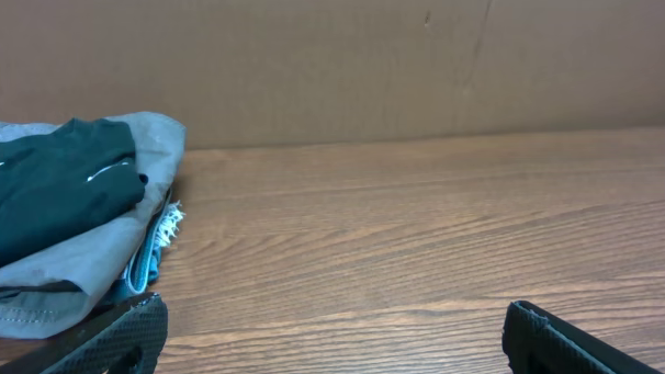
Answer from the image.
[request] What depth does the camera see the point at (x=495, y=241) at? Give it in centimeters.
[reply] 39
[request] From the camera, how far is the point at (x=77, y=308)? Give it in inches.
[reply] 10
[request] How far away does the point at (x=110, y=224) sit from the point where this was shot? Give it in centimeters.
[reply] 28
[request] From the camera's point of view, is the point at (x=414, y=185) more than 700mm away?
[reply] no
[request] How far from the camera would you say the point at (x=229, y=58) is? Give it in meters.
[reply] 0.53
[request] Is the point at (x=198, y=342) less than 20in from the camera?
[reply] yes
